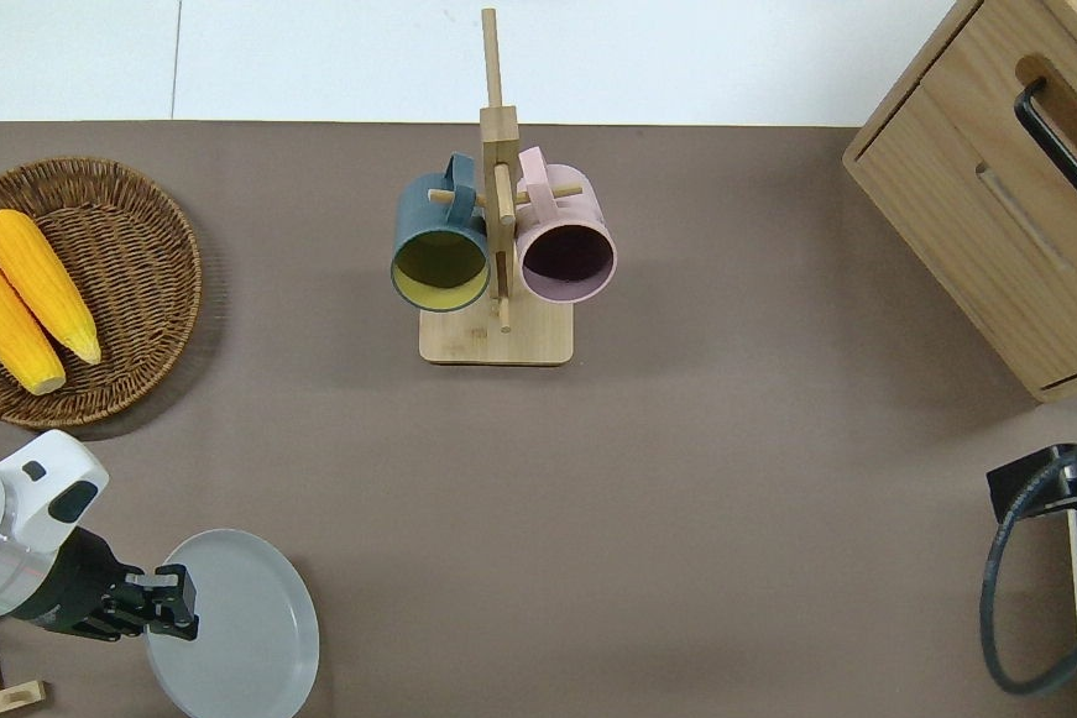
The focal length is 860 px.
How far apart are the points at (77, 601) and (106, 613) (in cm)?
4.5
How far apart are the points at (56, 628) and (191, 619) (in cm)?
12.4
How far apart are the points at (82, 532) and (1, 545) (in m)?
0.08
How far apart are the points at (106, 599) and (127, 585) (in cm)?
2.5
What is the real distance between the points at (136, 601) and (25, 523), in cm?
12.8
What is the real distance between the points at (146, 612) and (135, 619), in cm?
1.0
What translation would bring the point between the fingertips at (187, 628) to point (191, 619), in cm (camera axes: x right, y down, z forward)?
1.1, -1.1, -1.9
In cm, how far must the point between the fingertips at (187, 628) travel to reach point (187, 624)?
2.8
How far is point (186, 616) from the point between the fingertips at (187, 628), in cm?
2.8
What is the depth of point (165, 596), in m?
0.65
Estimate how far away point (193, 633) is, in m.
0.73
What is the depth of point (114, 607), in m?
0.64
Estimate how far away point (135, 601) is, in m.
0.66
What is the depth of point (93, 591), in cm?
61.1
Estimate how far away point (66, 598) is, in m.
0.59
